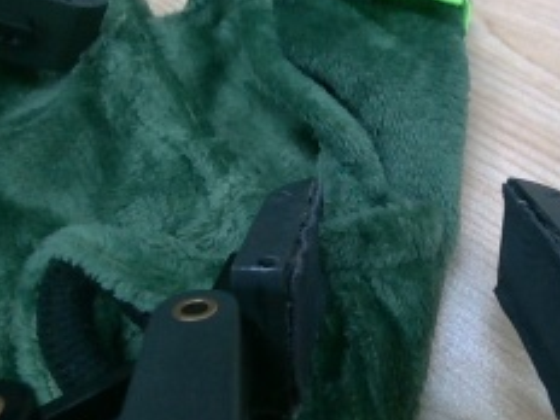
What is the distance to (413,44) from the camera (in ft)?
0.361

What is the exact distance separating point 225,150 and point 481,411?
8.0 centimetres

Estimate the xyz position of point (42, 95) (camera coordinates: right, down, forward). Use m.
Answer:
(-0.060, -0.030, 0.145)

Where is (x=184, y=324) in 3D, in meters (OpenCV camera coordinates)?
(-0.011, 0.014, 0.068)

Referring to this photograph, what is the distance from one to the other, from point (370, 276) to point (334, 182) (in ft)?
0.078

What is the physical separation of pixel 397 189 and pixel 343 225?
15mm

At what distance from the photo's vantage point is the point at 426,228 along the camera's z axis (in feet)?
0.286

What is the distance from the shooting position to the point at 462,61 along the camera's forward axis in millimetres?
110

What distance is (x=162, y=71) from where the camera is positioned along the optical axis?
0.150 metres

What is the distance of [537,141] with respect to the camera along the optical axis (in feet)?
0.423

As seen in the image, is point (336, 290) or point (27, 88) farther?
point (27, 88)

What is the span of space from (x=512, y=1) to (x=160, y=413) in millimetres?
151

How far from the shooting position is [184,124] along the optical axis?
0.429ft

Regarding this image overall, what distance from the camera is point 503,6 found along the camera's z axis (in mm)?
149

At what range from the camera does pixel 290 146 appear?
4.83 inches

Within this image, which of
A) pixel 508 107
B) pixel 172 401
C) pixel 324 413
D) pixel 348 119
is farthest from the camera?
pixel 508 107

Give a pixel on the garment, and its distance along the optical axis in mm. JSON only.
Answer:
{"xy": [97, 177], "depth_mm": 128}

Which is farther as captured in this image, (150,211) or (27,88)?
(27,88)
